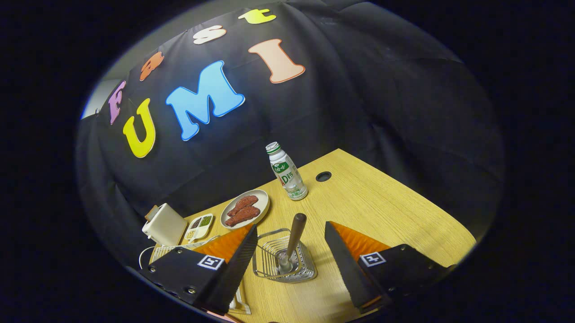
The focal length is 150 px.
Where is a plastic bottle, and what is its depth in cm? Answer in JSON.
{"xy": [287, 172], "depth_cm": 39.6}
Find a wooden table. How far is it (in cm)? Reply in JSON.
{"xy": [382, 216], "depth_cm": 25.0}
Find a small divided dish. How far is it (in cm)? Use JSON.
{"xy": [199, 225], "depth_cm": 48.4}
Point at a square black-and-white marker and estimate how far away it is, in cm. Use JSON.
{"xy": [211, 262], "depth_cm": 5.9}
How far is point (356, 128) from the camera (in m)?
0.63
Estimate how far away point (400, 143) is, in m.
0.50
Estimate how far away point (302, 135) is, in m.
0.61
